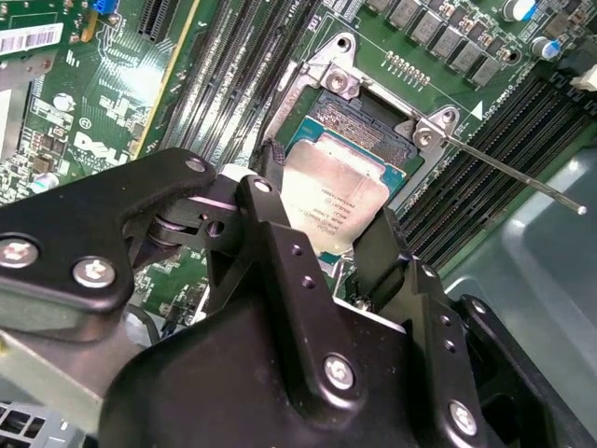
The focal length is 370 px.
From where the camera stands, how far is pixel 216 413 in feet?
0.18

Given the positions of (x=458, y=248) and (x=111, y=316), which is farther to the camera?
(x=458, y=248)

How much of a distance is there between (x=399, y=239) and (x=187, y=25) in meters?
0.10

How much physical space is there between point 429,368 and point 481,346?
0.04m

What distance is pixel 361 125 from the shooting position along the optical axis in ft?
0.54

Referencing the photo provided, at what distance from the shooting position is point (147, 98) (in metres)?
0.16

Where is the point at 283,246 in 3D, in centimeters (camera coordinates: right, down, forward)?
(-0.3, 0.6, 8.7)

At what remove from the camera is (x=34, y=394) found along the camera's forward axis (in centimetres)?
6.0

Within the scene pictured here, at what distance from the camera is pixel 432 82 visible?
0.511 ft

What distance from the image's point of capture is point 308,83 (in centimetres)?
15.6

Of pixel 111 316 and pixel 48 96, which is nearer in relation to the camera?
pixel 111 316

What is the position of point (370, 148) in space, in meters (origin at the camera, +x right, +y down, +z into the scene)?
(0.034, -0.033, 0.169)

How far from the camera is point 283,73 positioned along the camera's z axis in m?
0.15

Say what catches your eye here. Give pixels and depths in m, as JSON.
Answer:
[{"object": "open socket", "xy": [365, 121], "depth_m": 0.162}, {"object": "cpu", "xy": [338, 192], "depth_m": 0.148}]

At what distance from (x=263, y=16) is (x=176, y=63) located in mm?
42

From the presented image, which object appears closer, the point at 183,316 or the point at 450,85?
the point at 450,85

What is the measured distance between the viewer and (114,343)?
0.07m

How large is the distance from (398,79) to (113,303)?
0.14 m
